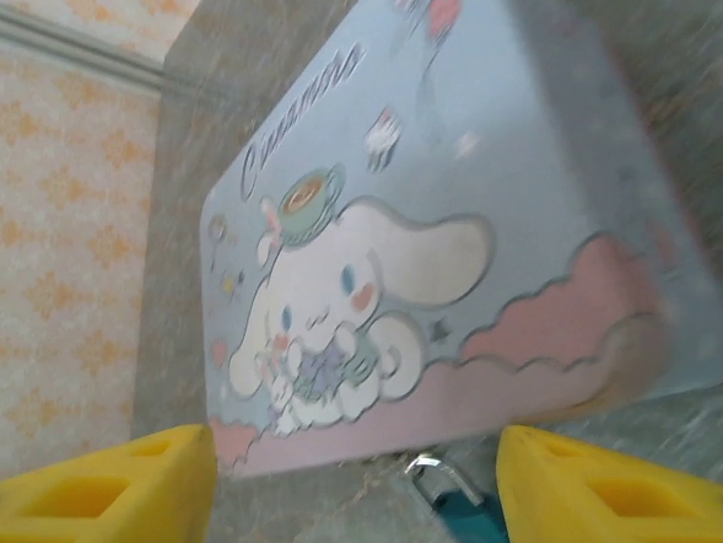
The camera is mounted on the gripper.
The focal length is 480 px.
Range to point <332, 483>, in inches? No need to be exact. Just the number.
10

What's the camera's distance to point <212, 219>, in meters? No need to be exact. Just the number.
0.22

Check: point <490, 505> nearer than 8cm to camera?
no

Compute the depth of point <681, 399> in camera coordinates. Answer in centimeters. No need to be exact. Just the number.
13

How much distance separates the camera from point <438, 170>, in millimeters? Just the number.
111

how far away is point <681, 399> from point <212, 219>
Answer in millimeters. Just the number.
188

